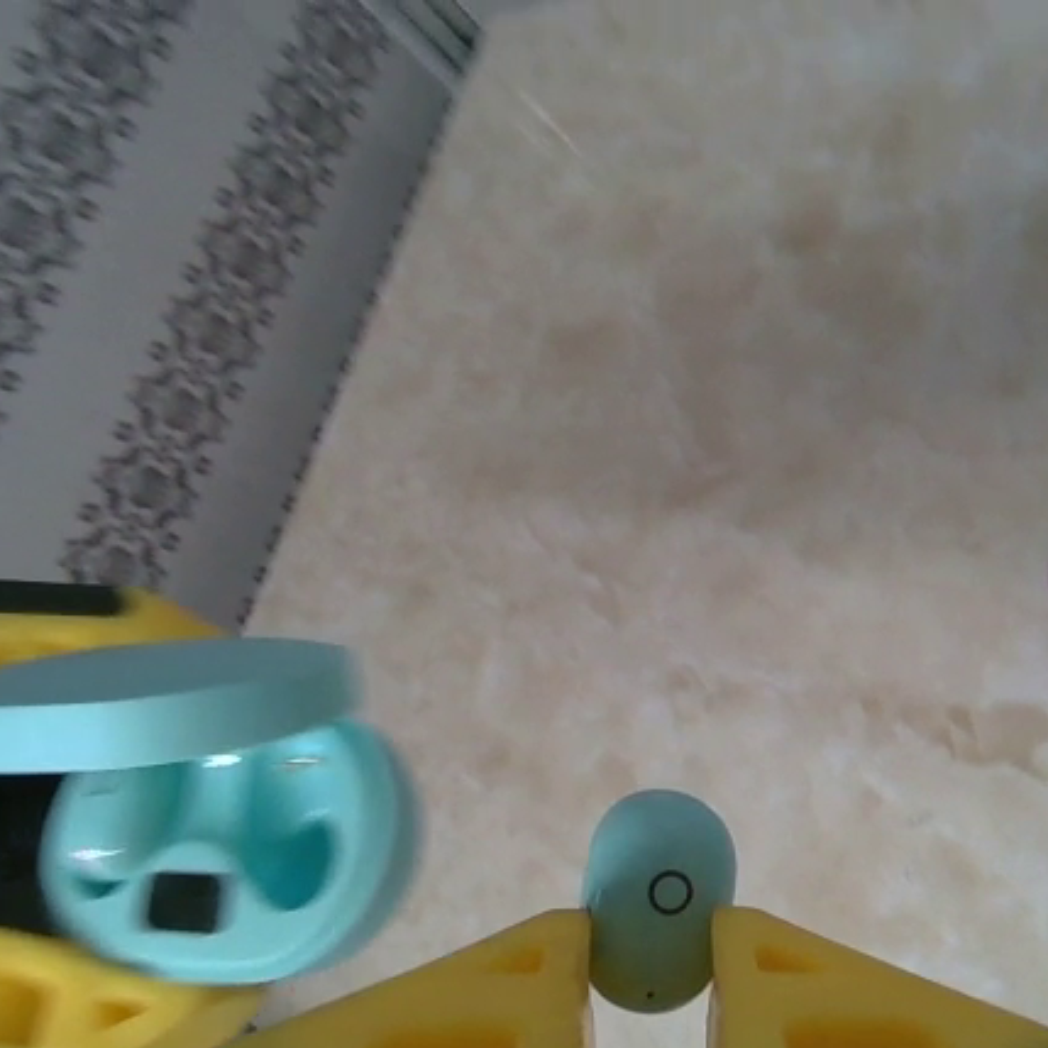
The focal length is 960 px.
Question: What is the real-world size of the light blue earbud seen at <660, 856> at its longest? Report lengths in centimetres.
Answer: 2.1 cm

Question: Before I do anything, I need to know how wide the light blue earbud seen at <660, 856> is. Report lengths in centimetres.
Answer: 1.2 cm

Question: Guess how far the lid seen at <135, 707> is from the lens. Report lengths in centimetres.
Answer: 11.3 cm

